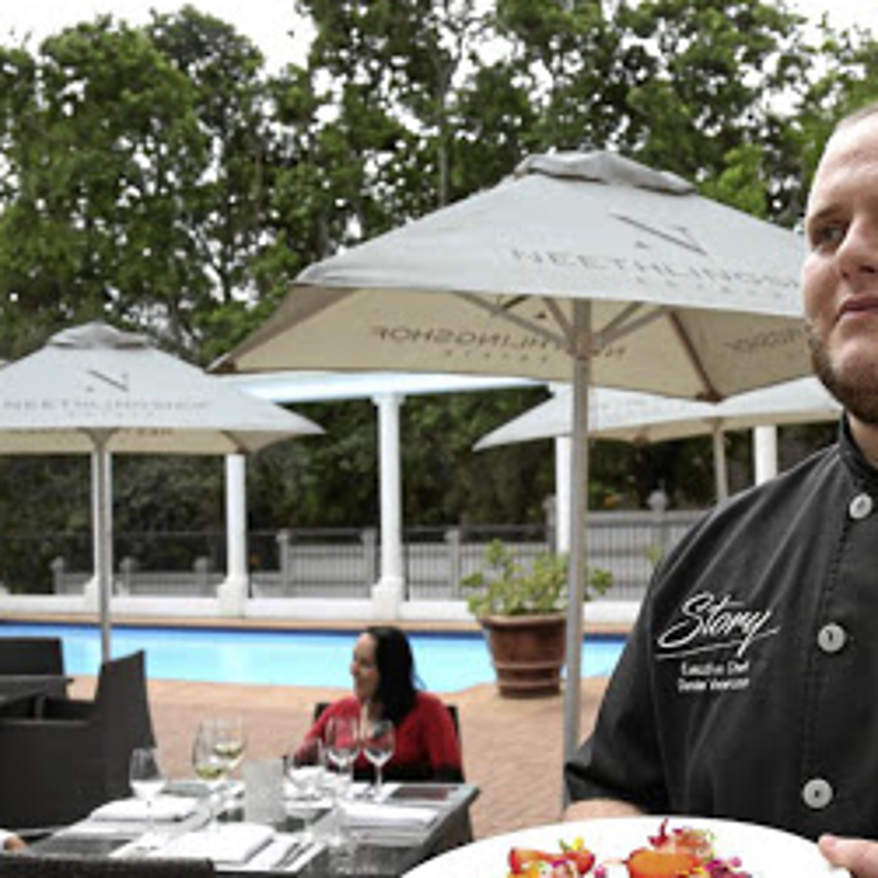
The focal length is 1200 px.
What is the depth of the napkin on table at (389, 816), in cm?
396.5
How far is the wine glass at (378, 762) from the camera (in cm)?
426.6
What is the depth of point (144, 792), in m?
3.974
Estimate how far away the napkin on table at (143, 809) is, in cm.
403.3
